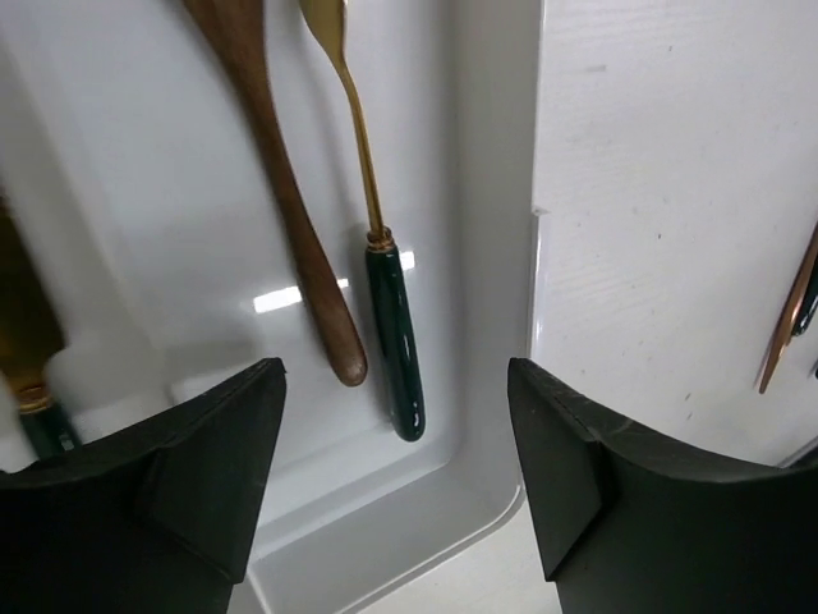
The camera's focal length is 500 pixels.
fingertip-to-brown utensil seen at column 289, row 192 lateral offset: left: 2.7 cm
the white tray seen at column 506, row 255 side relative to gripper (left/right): right
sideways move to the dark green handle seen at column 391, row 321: left: 0.1 cm
